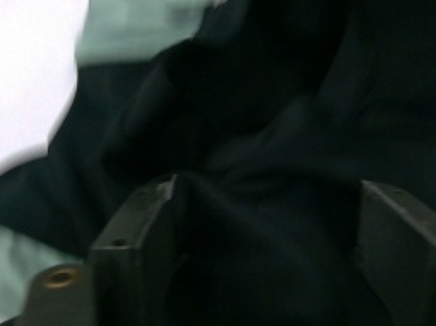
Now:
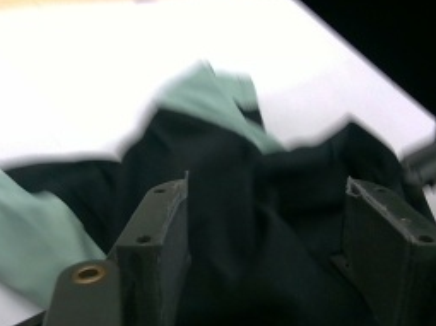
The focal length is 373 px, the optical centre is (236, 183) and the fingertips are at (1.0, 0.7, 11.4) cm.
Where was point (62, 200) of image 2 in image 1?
[3, 224]
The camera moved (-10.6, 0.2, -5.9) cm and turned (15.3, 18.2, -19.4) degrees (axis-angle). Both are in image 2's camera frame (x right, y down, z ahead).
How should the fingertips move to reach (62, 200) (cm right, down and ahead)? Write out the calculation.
Match in image 1: (3, 224)
Lens distortion: small
With the camera's turn undone = (3, 224) rotated by (-15.3, -18.2, 19.4) degrees = (-249, 222)
Disparity in x = -249 - 62 = -311 px
Pixels from centre = -249 - 236 = -485 px
Depth = (focal length * move right - pixels from centre * move ahead) / disparity = (373 * (-10.6) - (-485) * (-5.9)) / (-311) = (-3953.8 - 2861.5) / (-311) = -6815.3 / (-311) = 21.9 cm
Right of the camera = (x - centre x) * depth / focal length = (62 - 236) * 21.9 / 373 = -10.2 cm
Down from the camera = (y - centre y) * depth / focal length = (200 - 183) * 21.9 / 373 = 1.0 cm
Offset = (right, down, depth) - fingertips = (-10.2, 1.0, 21.9) - (1.0, 0.7, 11.4) = (-11.2, 0.3, 10.5) cm
Is that point where the fingertips would close? no
